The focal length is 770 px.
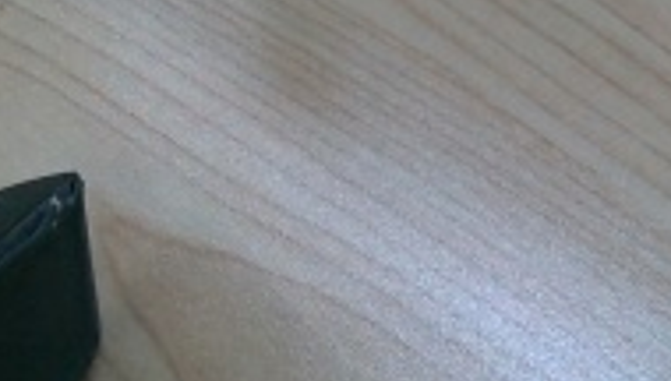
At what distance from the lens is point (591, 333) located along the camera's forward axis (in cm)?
9.6

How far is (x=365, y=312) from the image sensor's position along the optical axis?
99 millimetres

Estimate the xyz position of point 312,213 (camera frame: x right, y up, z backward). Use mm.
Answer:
(-3, -3, -105)

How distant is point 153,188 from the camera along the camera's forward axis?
0.109 meters

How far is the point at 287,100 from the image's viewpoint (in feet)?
0.371

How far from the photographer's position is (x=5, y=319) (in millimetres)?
73

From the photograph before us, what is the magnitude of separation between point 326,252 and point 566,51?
4.8 centimetres

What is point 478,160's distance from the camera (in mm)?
107

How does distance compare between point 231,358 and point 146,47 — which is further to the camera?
point 146,47

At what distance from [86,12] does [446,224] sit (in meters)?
0.066

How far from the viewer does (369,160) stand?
0.355ft

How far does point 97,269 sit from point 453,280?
0.047 meters

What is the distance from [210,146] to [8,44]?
0.038 m

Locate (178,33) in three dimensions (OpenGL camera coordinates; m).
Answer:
(-0.024, 0.024, -0.120)

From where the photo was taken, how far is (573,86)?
11.1 cm

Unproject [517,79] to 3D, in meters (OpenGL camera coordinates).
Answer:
(0.027, 0.017, -0.112)

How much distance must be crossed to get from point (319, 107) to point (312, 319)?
0.103 feet

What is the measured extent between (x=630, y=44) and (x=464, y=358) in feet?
0.180

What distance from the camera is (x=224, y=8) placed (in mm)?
121
